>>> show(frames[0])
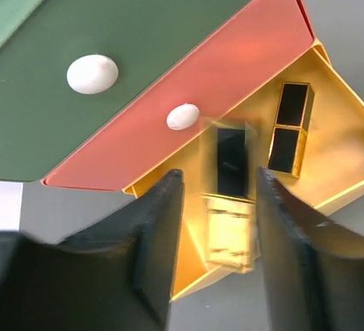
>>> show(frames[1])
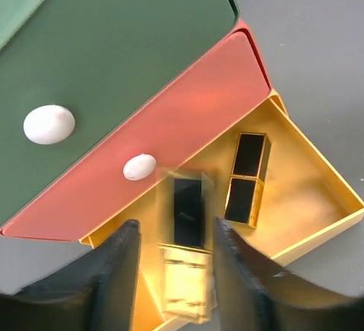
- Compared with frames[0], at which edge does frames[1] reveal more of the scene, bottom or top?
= top
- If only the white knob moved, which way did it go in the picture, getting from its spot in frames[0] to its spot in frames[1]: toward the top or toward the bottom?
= toward the bottom
